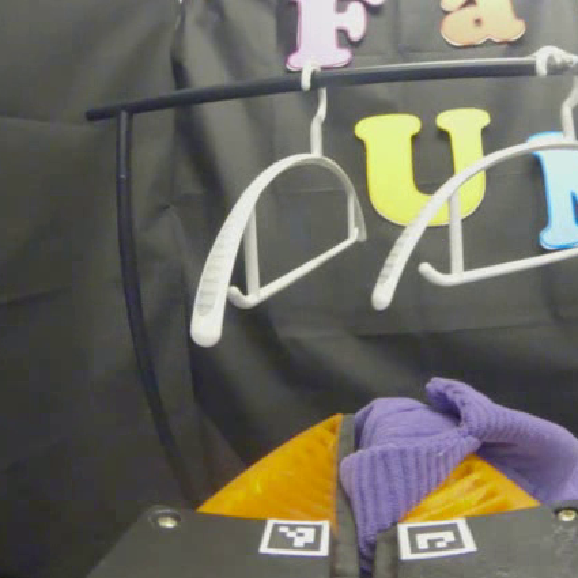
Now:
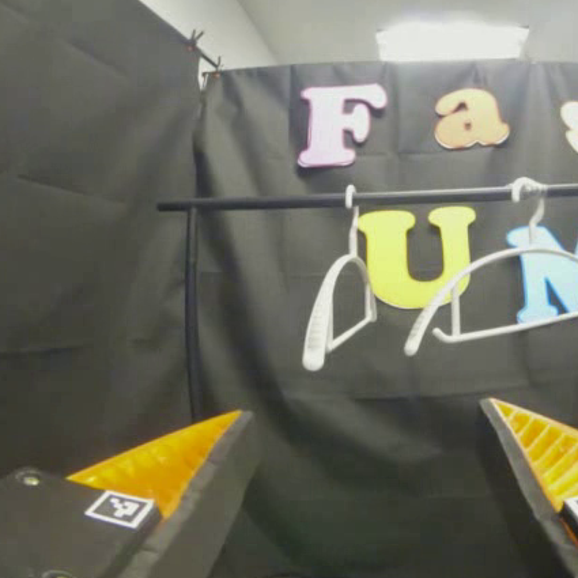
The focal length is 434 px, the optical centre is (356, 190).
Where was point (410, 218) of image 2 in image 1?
[414, 122]
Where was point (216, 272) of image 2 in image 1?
[200, 194]
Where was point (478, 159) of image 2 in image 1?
[490, 59]
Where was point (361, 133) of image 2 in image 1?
[356, 32]
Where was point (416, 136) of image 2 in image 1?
[420, 34]
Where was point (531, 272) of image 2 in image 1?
[554, 184]
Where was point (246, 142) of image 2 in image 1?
[230, 50]
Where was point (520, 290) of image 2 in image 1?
[542, 205]
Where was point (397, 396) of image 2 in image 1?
[405, 332]
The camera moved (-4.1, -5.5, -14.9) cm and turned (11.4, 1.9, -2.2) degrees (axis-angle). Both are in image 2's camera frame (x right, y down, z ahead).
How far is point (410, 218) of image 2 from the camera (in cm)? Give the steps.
In image 1: (414, 122)
Lens distortion: too large to triangulate
Depth by eye ≈ 118.6 cm
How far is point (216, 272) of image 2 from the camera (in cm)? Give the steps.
In image 1: (200, 194)
Lens distortion: too large to triangulate
Depth by eye ≈ 117.9 cm
